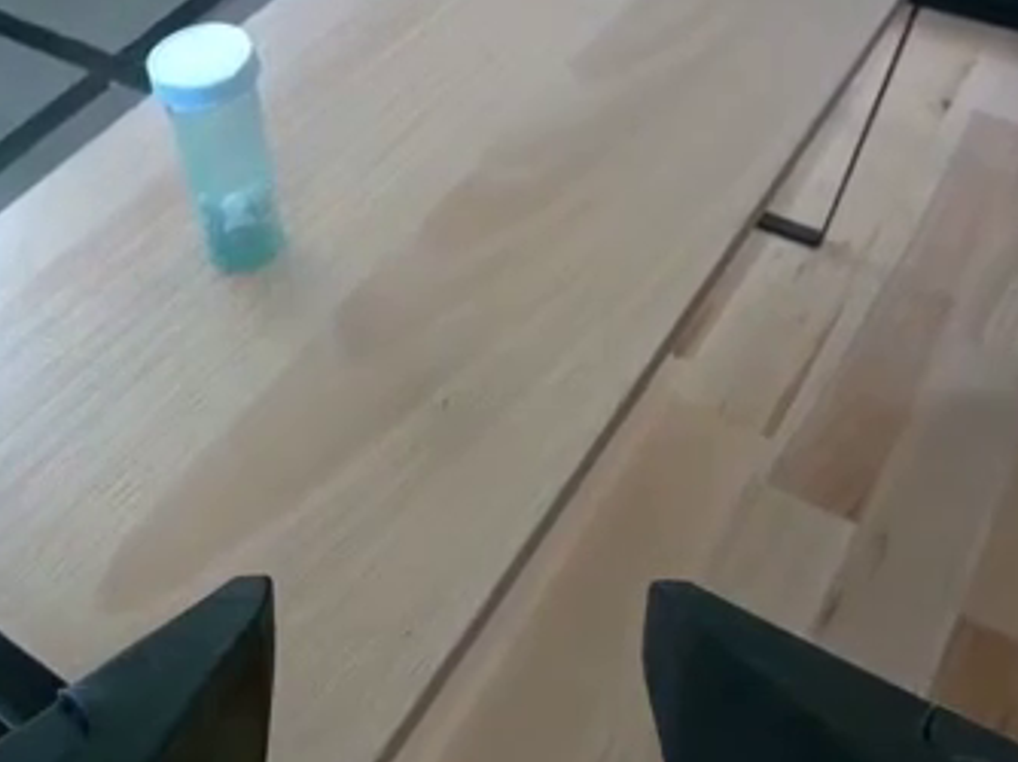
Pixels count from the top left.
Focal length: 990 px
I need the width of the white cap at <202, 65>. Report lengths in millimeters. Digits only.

27

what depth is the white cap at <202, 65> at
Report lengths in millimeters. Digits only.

239

